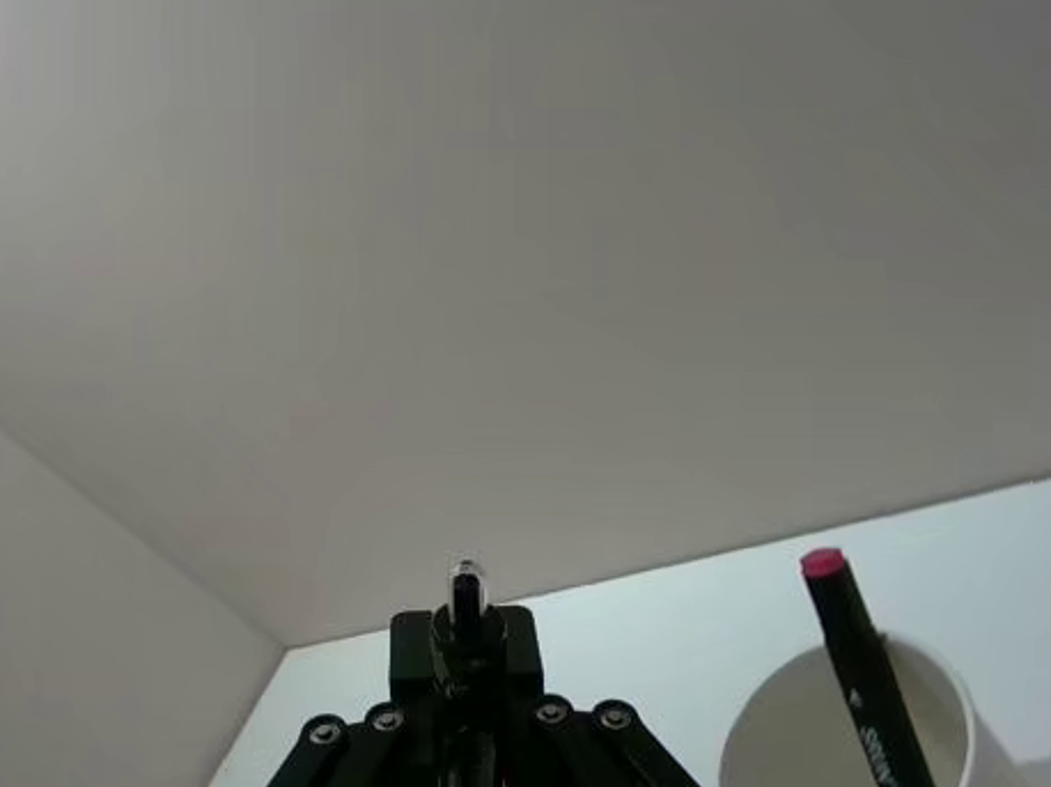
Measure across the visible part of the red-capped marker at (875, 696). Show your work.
Actual size ~ 1.7 cm
Edges: (847, 707), (901, 688)
Size in pixels = sqrt((901 - 847)**2 + (707 - 688)**2) = 57 px
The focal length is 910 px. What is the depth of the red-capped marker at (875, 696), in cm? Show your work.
Distance = focal length * actual size / size in pixels = 910 * 1.7 / 57 = 27.1 cm
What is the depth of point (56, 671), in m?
0.815
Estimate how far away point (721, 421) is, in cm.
51.3
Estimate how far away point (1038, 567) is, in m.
0.402
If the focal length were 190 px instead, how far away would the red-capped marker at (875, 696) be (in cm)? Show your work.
Distance = focal length * actual size / size in pixels = 190 * 1.7 / 57 = 5.7 cm
